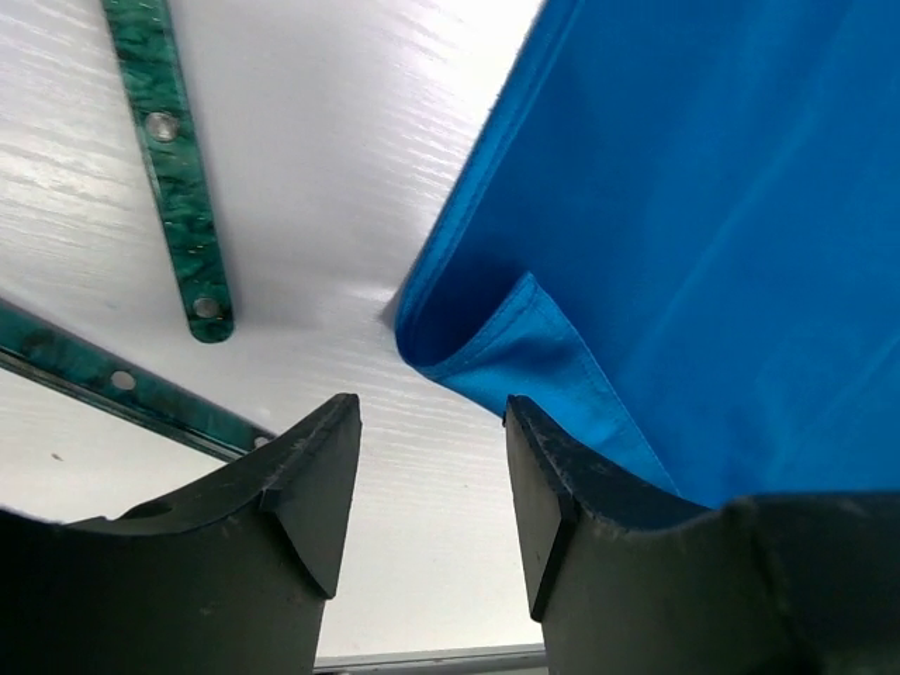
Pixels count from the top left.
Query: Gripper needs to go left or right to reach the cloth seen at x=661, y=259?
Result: Hmm, right.
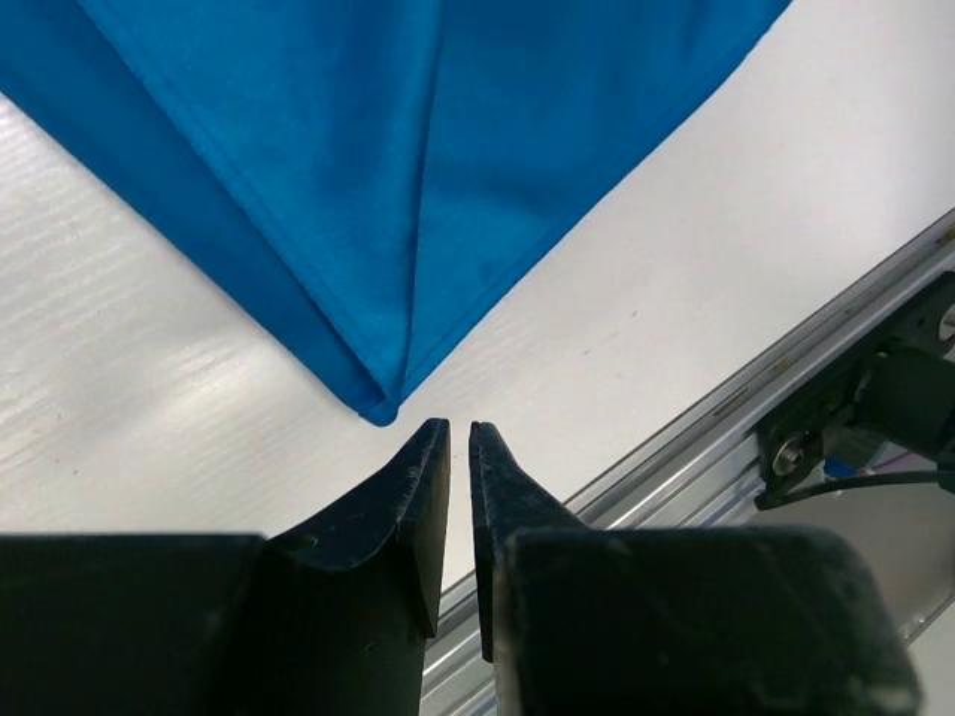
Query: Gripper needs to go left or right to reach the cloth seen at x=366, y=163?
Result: Hmm, left.
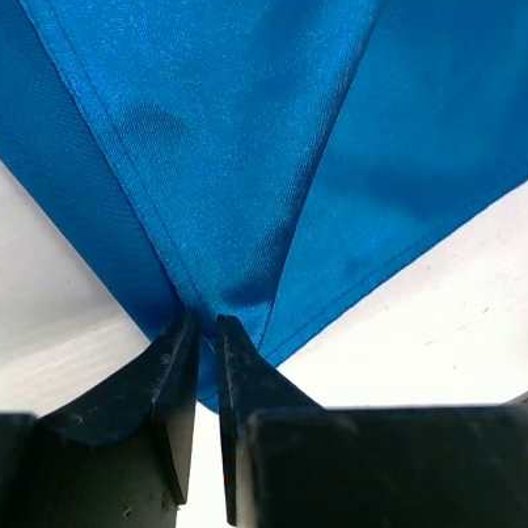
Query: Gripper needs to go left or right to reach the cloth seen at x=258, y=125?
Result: Hmm, right.
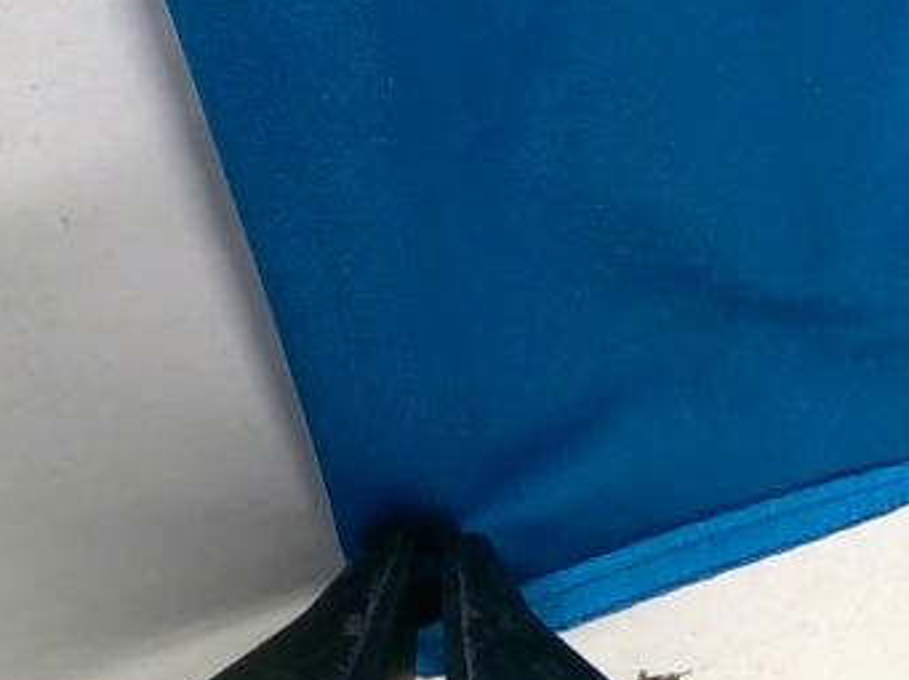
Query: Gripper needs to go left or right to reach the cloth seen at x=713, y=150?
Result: Hmm, right.
